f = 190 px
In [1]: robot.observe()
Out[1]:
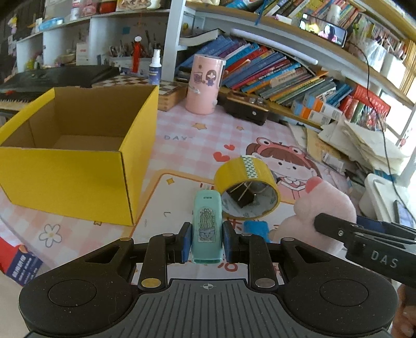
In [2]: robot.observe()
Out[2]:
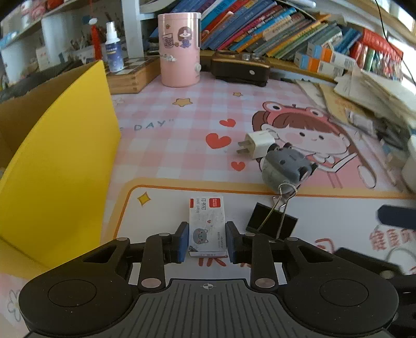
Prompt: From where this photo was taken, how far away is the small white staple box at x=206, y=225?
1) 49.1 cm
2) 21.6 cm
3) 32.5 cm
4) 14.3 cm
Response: 4)

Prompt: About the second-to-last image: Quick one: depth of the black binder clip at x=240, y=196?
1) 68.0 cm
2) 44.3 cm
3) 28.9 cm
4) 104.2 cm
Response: 3)

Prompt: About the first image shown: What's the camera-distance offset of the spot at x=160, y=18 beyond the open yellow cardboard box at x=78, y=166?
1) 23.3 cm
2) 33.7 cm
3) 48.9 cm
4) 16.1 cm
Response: 3)

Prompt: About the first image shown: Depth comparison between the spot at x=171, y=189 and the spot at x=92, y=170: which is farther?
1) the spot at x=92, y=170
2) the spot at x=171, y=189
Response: 2)

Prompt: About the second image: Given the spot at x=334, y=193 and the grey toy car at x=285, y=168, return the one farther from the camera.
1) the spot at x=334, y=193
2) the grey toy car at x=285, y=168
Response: 1)

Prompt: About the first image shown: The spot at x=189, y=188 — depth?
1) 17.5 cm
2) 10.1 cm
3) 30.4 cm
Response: 3)

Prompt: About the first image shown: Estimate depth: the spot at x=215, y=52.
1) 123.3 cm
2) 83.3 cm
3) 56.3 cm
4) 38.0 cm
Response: 3)

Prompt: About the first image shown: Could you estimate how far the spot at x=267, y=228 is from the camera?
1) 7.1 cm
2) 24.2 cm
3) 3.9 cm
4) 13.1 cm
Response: 2)

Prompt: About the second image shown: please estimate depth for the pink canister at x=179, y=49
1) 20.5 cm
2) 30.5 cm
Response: 2)

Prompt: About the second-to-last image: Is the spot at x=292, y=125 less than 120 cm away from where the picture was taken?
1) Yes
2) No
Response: 1)

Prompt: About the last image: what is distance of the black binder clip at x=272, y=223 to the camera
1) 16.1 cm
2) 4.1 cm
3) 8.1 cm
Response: 1)

